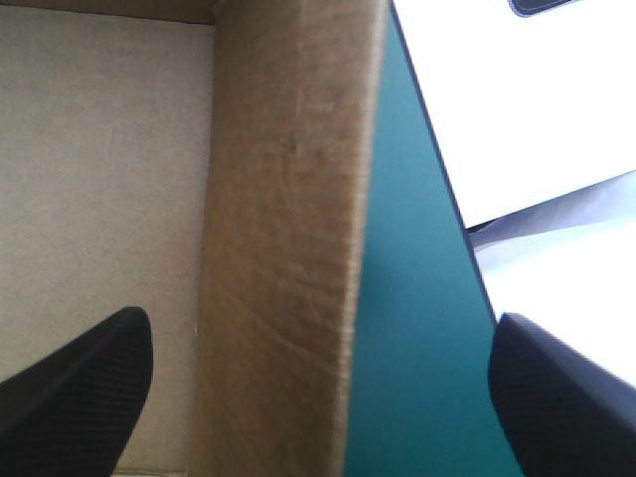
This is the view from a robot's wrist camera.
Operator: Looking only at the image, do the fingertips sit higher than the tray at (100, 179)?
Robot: no
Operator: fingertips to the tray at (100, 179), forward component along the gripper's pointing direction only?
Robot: 0.084 metres
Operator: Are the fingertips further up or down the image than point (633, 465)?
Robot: up
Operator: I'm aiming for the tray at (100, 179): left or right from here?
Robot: left
